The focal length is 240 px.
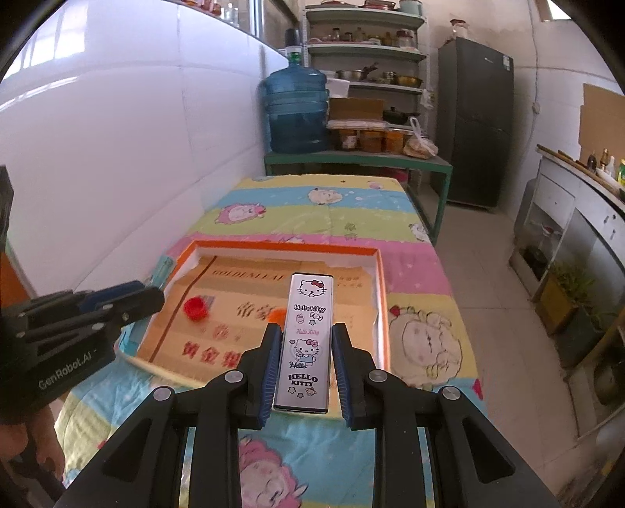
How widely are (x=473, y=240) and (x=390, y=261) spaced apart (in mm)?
1397

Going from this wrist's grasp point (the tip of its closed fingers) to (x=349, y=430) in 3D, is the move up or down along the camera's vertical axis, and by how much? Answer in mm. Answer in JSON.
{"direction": "down", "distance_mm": 108}

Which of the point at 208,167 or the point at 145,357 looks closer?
the point at 145,357

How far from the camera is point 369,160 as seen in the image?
89.6 centimetres

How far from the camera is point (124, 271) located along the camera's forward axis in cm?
32.1

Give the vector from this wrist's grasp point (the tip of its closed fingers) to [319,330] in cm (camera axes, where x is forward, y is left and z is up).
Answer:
(-0.9, -0.4, 0.5)

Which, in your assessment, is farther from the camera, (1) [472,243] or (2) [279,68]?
(1) [472,243]

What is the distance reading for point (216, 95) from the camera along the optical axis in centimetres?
51.5

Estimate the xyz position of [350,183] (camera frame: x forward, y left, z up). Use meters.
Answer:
(0.650, -0.121, 0.240)

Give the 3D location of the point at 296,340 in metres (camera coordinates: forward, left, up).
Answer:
(0.116, 0.006, -0.036)

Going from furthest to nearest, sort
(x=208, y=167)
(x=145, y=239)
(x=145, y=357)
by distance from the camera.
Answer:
(x=208, y=167) → (x=145, y=239) → (x=145, y=357)

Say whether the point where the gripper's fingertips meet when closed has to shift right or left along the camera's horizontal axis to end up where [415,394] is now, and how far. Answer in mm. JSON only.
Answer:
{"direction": "right", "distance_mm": 37}

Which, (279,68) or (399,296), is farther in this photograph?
(279,68)

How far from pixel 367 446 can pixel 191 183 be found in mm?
584

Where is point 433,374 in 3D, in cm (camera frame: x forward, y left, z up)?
(21.1, -13.2, -11.3)

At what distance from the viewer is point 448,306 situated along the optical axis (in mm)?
281

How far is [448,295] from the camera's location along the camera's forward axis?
299mm

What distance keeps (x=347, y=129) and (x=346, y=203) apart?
58.7 cm

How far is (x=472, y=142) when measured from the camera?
1.394 m

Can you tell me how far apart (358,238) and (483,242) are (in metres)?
1.441

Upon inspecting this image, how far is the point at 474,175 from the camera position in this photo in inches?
61.41

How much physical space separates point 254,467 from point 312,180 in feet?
2.236

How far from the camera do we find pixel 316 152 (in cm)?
93.2

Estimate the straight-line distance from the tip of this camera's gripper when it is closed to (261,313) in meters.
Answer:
0.165

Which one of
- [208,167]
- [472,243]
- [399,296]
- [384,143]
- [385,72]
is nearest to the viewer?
[399,296]

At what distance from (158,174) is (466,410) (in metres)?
0.529

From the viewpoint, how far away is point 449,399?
0.061m
